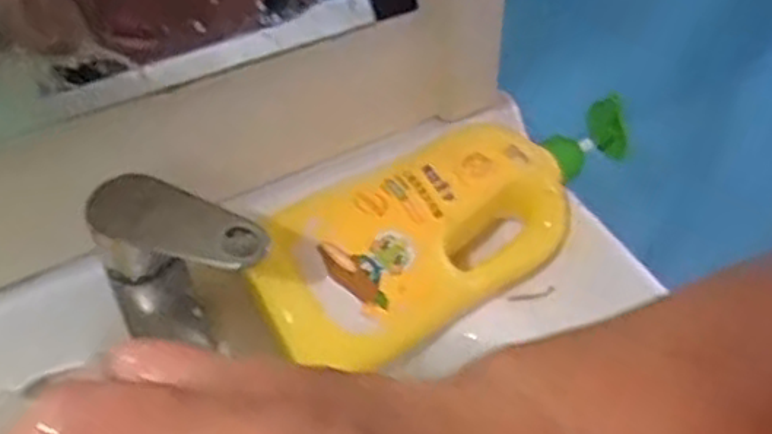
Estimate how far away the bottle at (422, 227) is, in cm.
58.0
